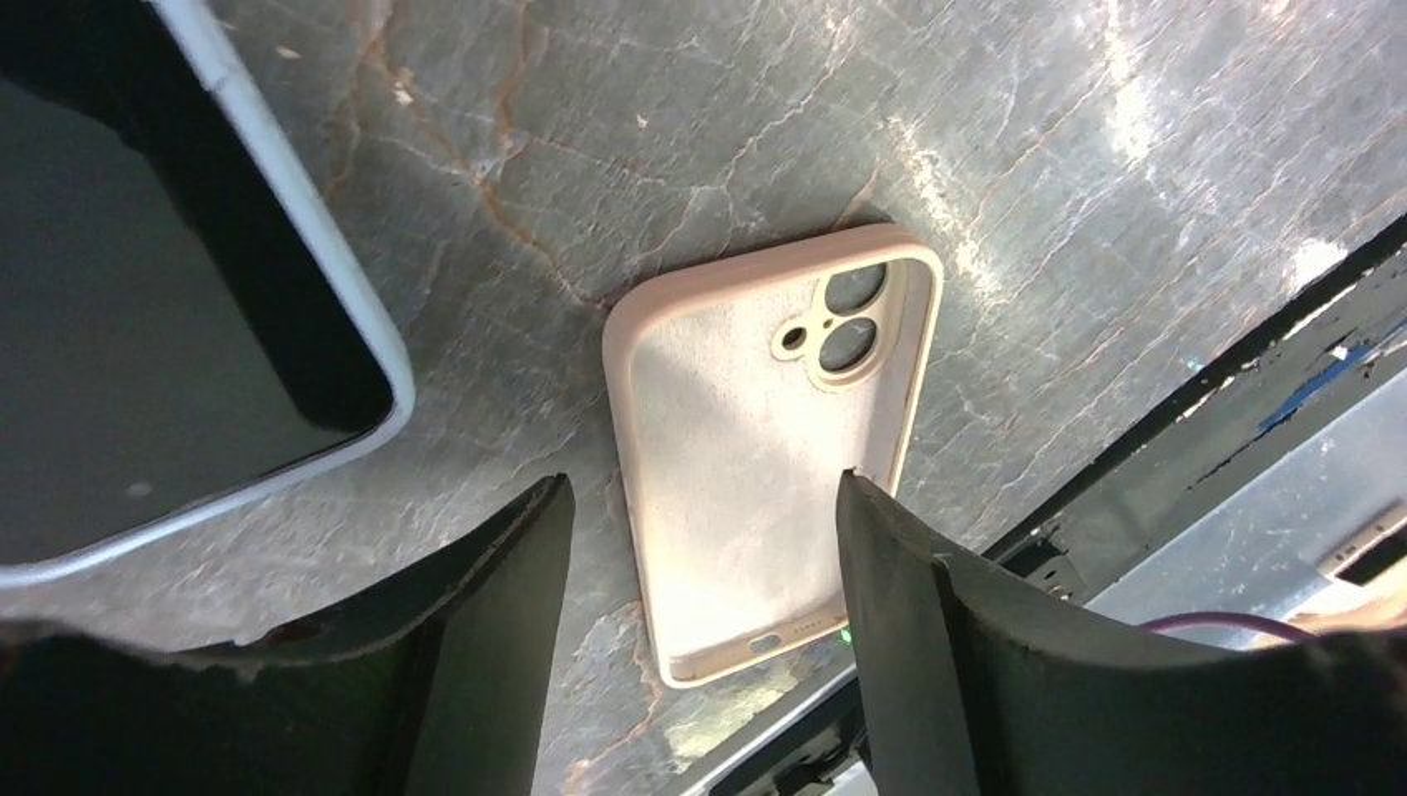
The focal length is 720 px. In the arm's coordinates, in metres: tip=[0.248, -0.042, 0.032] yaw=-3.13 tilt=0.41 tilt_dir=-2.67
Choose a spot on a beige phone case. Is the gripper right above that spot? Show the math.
Beige phone case: pixel (745, 423)
Going straight down, the gripper lands at: (672, 424)
Gap right in the picture ≈ 0.019 m
Gap up in the picture ≈ -0.007 m
Picture right, in the arm's axes = (cos(yaw), sin(yaw)) = (cos(-3.13), sin(-3.13)) = (-1.000, -0.012)
Picture up, in the arm's axes = (-sin(yaw), cos(yaw)) = (0.012, -1.000)
Move = gap right × picture right + gap up × picture up = 0.019 × (-1.000, -0.012) + (-0.007) × (0.012, -1.000) = (-0.019, 0.007) m
Target = tip + move = (0.248, -0.042) + (-0.019, 0.007) = (0.229, -0.035) m
Length of the move = √((-0.019)² + 0.007²) = 0.02025 m
Lined up (within 0.02 m)? 0.02025 ≥ 0.02, so no
